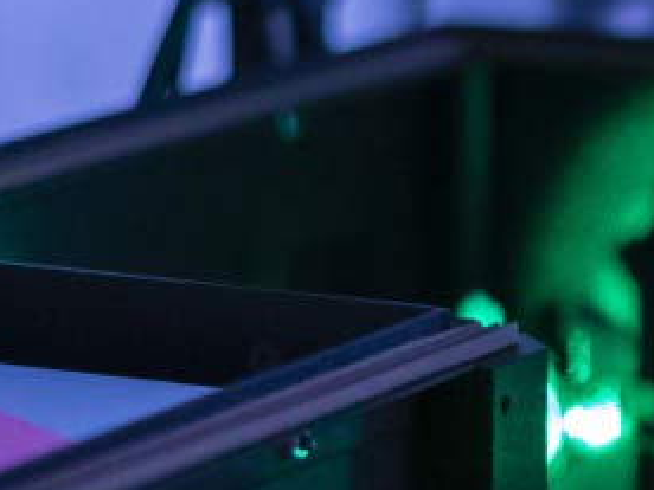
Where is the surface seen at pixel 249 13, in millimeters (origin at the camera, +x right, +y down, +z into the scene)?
(-33, -101, 1450)

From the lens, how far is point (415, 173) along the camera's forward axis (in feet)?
3.96

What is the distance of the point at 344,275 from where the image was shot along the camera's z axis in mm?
1170

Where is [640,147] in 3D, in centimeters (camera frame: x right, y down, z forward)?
(11, -4, 120)

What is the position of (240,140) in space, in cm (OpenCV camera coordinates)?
(-3, -3, 111)

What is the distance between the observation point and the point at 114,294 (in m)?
0.84

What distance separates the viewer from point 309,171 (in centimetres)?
114

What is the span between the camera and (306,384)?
0.76 meters

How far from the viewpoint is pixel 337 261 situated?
1.16 m

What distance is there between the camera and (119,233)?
1.05 m

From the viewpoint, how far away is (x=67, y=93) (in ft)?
7.36

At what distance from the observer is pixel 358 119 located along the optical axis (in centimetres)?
117
